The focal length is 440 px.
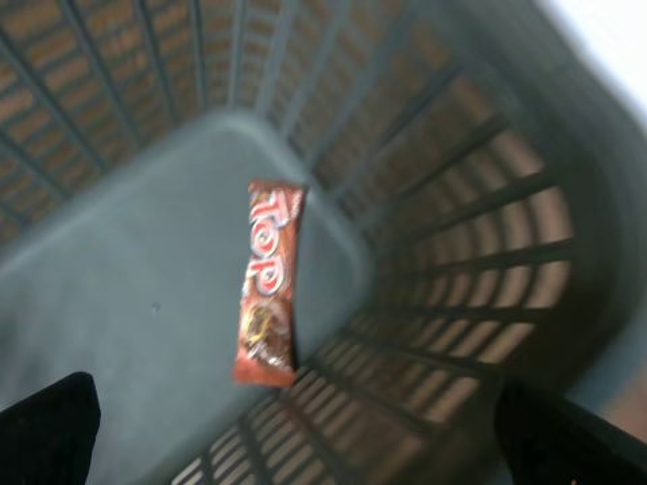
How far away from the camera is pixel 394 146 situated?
284 millimetres

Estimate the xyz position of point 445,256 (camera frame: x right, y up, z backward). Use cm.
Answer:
(8.1, -0.9, -29.9)

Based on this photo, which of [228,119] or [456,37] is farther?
[228,119]

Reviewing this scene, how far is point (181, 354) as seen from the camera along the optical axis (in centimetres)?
35.5

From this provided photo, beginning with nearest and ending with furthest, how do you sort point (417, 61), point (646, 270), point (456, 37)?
point (646, 270)
point (456, 37)
point (417, 61)

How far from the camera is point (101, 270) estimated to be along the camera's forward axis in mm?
352

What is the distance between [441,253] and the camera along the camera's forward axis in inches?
11.95

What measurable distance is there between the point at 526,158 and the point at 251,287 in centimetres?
22.8

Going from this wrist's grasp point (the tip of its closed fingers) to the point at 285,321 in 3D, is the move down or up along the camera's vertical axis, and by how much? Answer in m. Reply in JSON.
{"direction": "down", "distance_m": 0.031}

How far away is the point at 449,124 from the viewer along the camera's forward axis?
236mm

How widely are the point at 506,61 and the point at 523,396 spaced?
0.149 metres

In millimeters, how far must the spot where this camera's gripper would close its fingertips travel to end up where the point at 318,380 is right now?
228

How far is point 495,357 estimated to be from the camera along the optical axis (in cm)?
20.7

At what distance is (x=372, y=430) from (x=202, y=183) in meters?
0.254

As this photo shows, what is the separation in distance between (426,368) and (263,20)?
0.242 m

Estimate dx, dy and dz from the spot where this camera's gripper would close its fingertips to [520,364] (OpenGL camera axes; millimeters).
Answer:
(91, -18, -96)

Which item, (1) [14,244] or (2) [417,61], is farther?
(1) [14,244]

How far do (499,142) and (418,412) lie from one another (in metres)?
0.135

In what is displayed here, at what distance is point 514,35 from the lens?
0.179 m

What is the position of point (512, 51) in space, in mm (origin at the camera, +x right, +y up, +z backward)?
(77, 78, -182)

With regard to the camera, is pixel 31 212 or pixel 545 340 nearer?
pixel 545 340

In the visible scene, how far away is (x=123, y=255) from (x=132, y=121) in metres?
0.111

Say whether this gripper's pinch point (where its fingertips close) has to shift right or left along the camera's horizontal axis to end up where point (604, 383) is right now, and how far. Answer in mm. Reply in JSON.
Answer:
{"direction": "right", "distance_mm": 107}

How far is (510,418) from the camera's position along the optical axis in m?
0.093

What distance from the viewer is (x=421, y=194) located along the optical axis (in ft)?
0.966

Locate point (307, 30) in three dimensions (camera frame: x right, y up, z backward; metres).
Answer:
(-0.010, 0.134, -0.275)

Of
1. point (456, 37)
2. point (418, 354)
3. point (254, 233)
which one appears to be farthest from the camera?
point (254, 233)
